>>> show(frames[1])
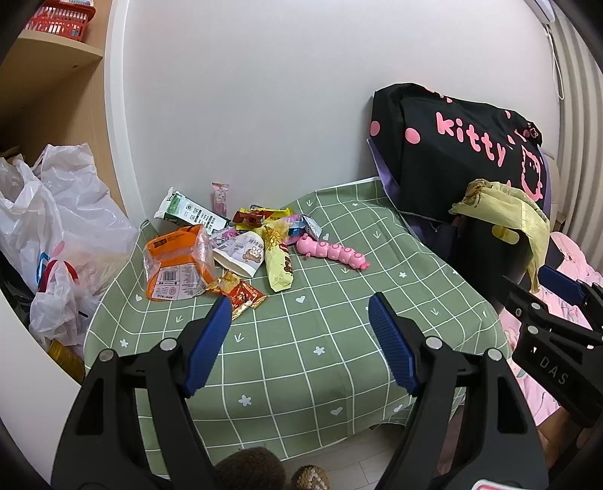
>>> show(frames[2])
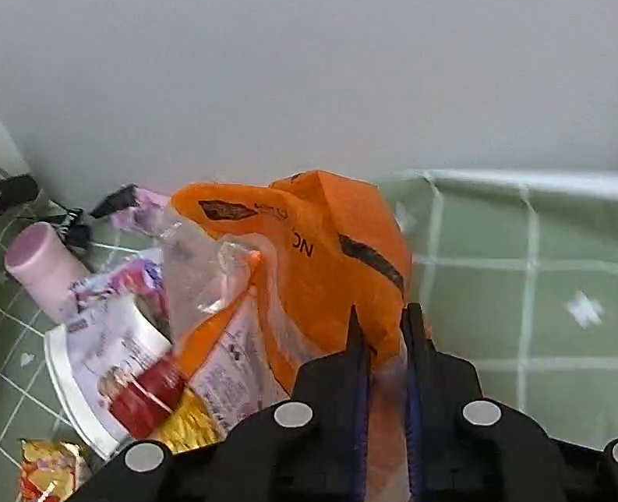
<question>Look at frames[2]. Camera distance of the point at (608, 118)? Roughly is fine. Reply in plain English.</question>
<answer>The depth of the point at (608, 118) is 17 cm.</answer>
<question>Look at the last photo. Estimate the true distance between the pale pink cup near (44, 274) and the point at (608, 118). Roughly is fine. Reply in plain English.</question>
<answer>The 3D distance between the pale pink cup near (44, 274) and the point at (608, 118) comes to 36 cm.</answer>
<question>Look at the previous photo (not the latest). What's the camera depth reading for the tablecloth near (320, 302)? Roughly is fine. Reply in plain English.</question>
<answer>The estimated depth of the tablecloth near (320, 302) from the camera is 35 cm.</answer>
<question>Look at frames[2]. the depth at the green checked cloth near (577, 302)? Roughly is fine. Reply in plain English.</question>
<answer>The green checked cloth near (577, 302) lies at roughly 17 cm from the camera.</answer>
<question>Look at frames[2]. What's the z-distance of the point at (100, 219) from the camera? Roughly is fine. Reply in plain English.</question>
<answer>Along the camera's viewing axis, the point at (100, 219) is 41 cm out.</answer>
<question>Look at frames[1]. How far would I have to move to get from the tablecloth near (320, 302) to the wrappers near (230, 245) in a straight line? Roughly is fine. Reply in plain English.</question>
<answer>The real-world distance between the tablecloth near (320, 302) and the wrappers near (230, 245) is approximately 21 cm.</answer>
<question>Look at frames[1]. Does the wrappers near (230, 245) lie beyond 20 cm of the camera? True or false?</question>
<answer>True</answer>
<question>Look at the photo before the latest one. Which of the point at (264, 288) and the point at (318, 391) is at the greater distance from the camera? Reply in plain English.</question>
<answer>Given the point at (264, 288) and the point at (318, 391), the farther one from the lens is the point at (264, 288).</answer>
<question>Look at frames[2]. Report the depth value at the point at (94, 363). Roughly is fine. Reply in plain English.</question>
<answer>The range from the camera to the point at (94, 363) is 28 cm.</answer>
